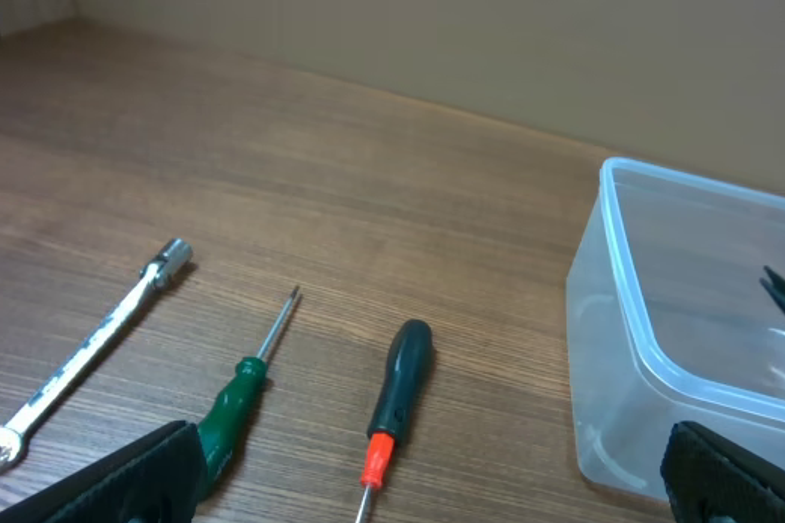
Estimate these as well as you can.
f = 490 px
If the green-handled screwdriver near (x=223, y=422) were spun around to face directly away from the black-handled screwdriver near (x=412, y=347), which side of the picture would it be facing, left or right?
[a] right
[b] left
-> b
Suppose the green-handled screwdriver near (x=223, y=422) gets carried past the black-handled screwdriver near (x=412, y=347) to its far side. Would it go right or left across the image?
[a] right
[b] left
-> a
